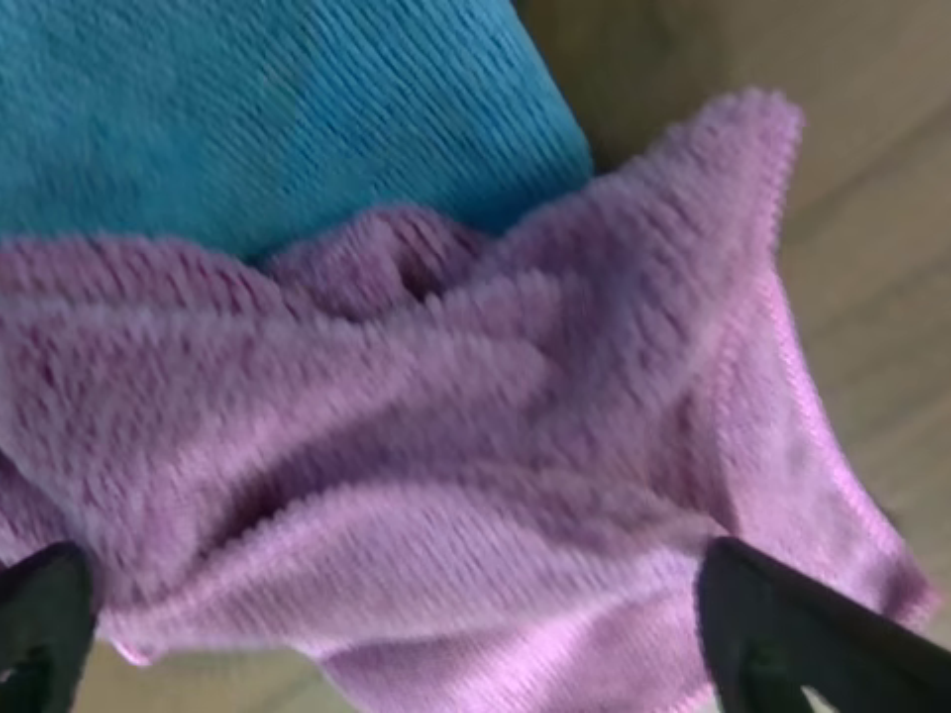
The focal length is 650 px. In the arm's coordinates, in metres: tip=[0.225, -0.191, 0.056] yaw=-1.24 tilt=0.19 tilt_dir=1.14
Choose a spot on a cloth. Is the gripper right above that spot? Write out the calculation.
Cloth: pixel (397, 454)
Where the gripper would land: (388, 565)
Offset right in the image ≈ 0.001 m
Offset up in the image ≈ 0.018 m
Image right, in the arm's axes = (cos(yaw), sin(yaw)) = (cos(-1.24), sin(-1.24)) = (0.325, -0.946)
Image up, in the arm's axes = (-sin(yaw), cos(yaw)) = (0.946, 0.325)
Move = offset right · image right + offset up · image up = 0.001 · (0.325, -0.946) + 0.018 · (0.946, 0.325) = (0.017, 0.005) m
New position = tip + move = (0.225, -0.191) + (0.017, 0.005) = (0.242, -0.186) m
Distance to move = √(0.017² + 0.005²) = 0.018 m
Lined up (within 0.02 m)? 0.018 < 0.02, so yes
